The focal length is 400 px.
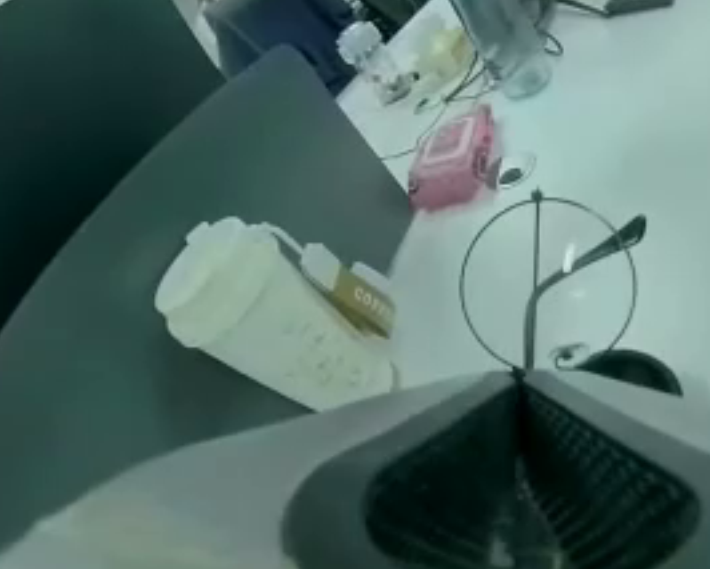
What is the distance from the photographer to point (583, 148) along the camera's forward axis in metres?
0.369

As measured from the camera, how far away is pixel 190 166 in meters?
0.313

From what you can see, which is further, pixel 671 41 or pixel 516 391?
pixel 671 41

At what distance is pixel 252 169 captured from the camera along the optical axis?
0.341 meters

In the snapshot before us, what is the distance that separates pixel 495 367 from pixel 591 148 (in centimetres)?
25.6

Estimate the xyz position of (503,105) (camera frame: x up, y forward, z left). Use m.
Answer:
(0.262, 0.527, -0.210)

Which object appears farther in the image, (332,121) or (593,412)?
(332,121)

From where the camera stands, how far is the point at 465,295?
375 millimetres

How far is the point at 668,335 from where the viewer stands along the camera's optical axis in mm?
223

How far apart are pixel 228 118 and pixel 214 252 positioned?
0.440ft

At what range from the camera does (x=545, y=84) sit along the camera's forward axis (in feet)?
1.590

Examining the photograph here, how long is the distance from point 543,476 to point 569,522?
0.047 ft

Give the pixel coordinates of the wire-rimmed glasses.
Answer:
(545, 271)

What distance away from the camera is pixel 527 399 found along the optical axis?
105mm

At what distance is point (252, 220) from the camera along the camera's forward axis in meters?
0.343

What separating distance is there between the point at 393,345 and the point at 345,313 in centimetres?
10.4

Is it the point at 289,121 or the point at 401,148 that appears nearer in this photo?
the point at 289,121

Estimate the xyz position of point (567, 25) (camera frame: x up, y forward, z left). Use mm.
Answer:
(460, 548, -361)
